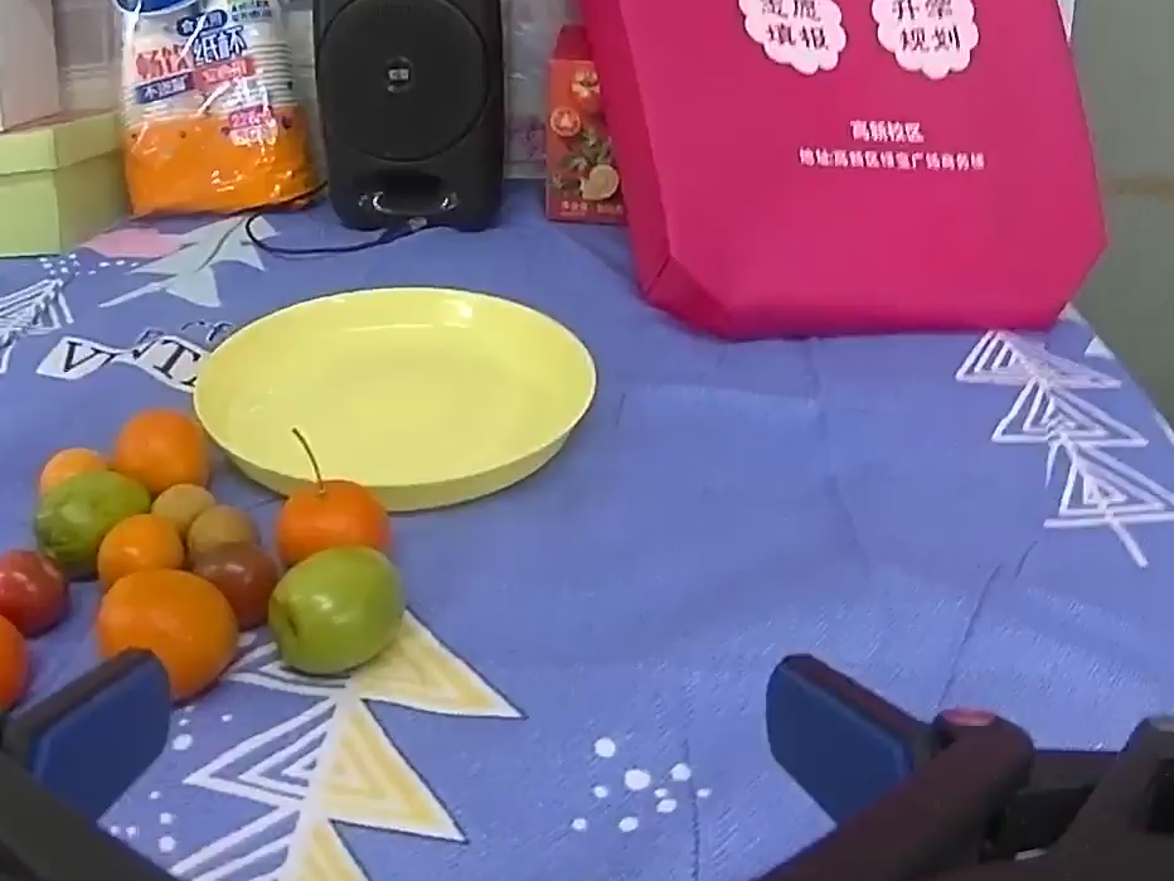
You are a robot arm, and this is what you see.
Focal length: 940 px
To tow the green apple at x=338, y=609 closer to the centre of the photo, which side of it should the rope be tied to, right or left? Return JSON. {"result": "right"}
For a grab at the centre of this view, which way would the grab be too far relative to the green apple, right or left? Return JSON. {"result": "right"}
